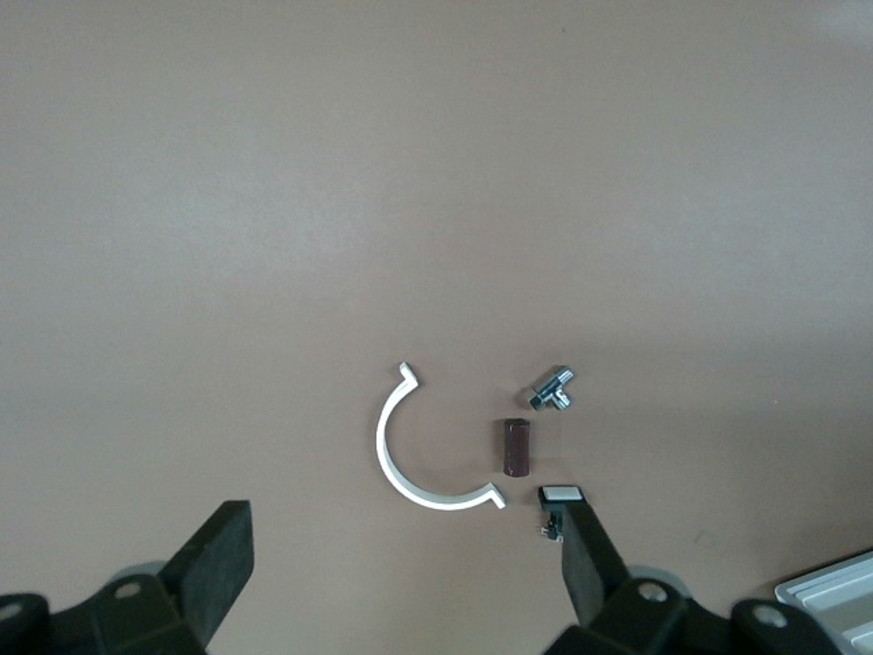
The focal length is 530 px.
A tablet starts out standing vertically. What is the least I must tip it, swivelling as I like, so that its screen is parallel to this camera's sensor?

approx. 84°

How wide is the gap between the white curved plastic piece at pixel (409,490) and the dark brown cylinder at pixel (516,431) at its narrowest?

approx. 2 cm

